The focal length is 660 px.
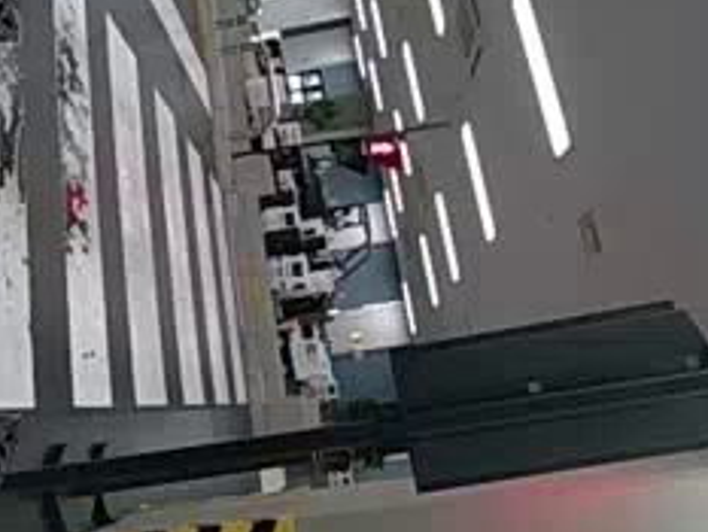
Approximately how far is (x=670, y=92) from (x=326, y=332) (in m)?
5.09

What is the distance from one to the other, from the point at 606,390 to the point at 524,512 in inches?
29.10

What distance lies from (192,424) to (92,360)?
5.248ft

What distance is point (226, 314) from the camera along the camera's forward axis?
18.987 ft

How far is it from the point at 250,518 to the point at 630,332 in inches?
53.02

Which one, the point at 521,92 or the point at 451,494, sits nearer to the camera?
the point at 451,494

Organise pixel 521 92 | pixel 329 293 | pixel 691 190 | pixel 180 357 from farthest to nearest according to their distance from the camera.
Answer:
pixel 329 293, pixel 521 92, pixel 180 357, pixel 691 190

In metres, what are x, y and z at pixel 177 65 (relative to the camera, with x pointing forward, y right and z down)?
(5.328, -1.485, -1.693)

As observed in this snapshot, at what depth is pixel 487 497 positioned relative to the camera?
215.1 centimetres

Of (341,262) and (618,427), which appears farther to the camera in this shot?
(341,262)

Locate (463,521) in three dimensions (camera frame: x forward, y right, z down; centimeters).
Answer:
(213.7, 32.4, 78.1)

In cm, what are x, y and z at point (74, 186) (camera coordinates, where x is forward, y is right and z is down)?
(275.5, -123.3, -34.6)

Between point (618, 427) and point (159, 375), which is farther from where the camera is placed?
point (159, 375)

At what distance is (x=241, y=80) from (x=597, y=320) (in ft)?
21.14

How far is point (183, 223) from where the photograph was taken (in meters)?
4.73

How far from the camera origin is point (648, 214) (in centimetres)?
356.9

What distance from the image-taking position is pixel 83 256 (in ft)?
9.02

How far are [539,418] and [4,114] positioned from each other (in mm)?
1975

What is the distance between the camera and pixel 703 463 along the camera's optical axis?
226.0cm

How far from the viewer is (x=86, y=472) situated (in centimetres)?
149.1

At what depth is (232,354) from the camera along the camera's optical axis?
5.77m

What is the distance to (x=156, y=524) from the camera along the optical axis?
2302 mm

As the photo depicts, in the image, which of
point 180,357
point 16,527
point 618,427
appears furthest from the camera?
point 180,357
